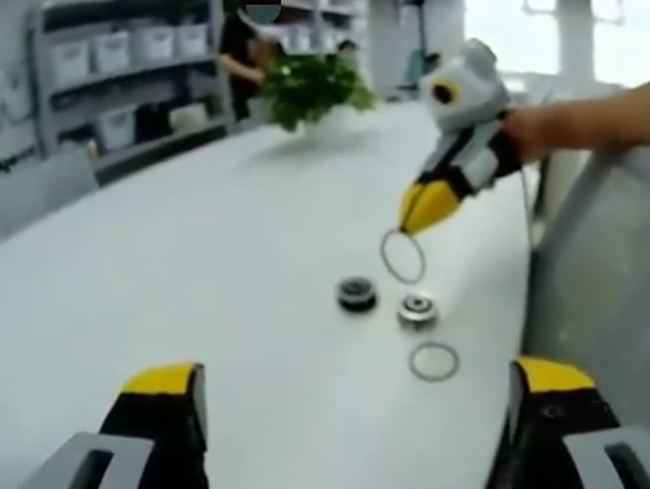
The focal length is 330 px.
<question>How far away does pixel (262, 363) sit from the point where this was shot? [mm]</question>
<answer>The camera is 300 mm from pixel (262, 363).</answer>
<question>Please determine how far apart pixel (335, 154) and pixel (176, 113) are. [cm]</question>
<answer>About 199 cm.</answer>
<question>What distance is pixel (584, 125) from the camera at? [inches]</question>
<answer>10 in.</answer>
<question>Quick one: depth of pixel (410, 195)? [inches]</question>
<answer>Roughly 11 in from the viewpoint.</answer>
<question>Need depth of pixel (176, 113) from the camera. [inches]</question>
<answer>About 90 in.</answer>
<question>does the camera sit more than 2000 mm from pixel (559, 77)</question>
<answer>Yes.</answer>
